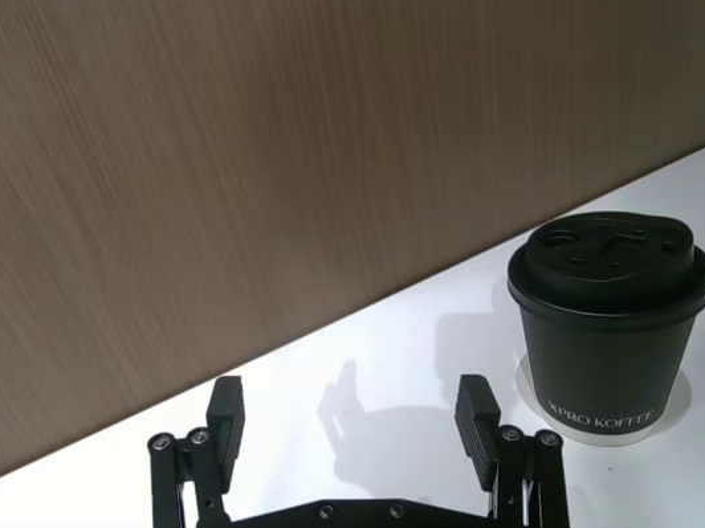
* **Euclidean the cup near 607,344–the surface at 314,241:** 22 cm
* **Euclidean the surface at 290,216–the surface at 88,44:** 16 cm
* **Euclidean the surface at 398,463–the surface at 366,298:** 17 cm
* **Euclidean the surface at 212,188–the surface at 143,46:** 9 cm
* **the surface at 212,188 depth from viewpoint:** 35 cm
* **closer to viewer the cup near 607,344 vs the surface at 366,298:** The cup near 607,344
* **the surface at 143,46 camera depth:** 30 cm
